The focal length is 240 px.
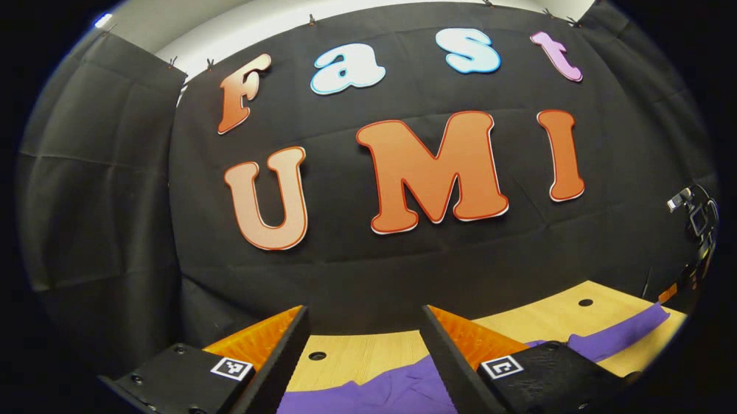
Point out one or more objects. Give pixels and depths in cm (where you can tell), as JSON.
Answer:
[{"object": "purple shirt", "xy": [402, 408]}, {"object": "table", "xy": [365, 356], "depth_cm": 55.9}, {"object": "sleeve", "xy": [616, 334]}]

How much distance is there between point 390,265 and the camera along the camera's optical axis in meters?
0.641

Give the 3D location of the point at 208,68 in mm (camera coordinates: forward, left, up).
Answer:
(758, 779, 773)

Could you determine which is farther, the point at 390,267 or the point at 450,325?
the point at 390,267

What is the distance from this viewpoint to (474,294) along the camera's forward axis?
2.062 feet

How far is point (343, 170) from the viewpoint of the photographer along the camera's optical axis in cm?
62.6

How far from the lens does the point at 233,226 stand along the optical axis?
0.716 metres

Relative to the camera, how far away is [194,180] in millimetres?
733

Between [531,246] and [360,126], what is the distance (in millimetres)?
649

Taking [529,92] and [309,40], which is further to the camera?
[309,40]

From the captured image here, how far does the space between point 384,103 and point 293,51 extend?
0.482 meters

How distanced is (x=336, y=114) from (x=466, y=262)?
61.4 cm

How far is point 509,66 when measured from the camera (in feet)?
1.716

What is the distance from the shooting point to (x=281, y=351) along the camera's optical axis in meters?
0.089

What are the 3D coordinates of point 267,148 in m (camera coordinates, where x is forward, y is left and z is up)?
(0.689, 0.326, 0.215)

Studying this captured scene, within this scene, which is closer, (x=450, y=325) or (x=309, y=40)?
(x=450, y=325)

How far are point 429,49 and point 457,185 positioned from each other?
1.661 feet

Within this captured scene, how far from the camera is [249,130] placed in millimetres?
709
